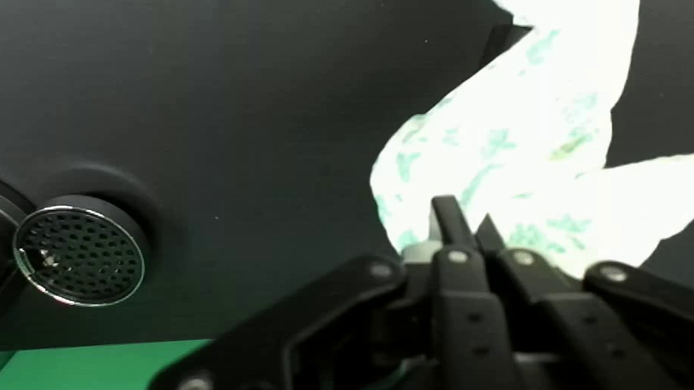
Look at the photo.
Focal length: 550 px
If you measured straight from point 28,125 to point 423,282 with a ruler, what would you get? The distance is about 13.8 inches.
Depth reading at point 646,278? Depth: 4.7 inches.
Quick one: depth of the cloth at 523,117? Maybe 6.4 inches.
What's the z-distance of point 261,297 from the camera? I'd say 18.4 inches.
